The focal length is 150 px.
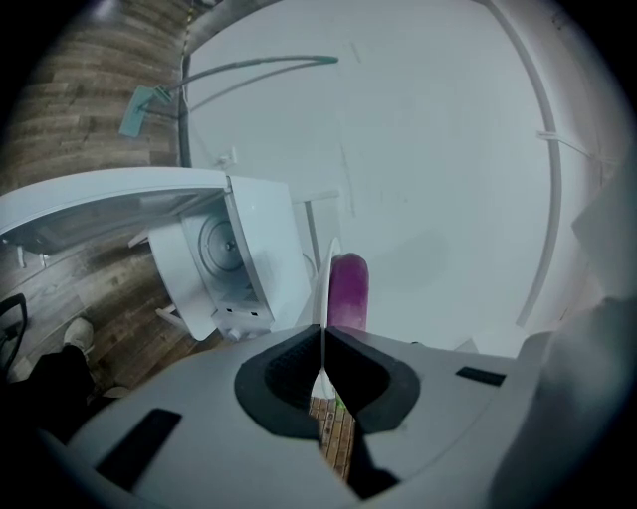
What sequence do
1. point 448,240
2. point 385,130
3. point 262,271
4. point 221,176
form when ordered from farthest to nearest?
point 448,240 > point 385,130 > point 262,271 > point 221,176

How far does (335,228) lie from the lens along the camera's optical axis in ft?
1.82

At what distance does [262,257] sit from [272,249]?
50 mm

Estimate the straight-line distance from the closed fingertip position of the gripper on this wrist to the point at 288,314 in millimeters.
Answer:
343

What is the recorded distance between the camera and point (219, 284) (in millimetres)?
405

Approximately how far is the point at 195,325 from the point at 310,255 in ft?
1.53

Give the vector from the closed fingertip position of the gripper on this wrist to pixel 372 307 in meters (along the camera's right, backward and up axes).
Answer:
(0.244, -0.556, -0.205)

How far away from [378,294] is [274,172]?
2.244 feet

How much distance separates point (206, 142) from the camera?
0.54 m

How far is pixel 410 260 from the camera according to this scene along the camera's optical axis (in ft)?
1.82

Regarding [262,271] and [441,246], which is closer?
[262,271]

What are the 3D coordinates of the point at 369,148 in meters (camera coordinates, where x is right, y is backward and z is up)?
(0.175, -0.445, 0.366)

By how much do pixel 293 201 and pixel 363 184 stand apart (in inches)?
10.62

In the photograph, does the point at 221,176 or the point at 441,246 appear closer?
the point at 221,176

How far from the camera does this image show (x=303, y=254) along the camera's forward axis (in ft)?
1.99

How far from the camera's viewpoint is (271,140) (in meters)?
0.50

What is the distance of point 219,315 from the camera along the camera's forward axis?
1.289 feet

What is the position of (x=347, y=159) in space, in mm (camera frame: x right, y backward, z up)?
(100, -475, 334)

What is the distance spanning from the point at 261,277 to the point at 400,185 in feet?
1.75

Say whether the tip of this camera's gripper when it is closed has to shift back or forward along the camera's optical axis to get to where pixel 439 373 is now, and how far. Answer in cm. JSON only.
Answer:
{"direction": "back", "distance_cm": 6.9}

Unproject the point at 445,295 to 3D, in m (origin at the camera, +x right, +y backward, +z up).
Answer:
(0.591, -0.569, -0.199)

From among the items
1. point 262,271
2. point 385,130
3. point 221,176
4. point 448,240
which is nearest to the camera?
point 221,176

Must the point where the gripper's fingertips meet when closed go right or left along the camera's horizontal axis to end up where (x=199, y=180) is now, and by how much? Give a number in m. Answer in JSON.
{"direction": "left", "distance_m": 0.194}

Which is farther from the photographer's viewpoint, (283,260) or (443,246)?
(443,246)

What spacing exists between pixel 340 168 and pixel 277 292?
46.3 cm

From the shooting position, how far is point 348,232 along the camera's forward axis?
56.7 cm

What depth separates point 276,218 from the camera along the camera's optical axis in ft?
1.33
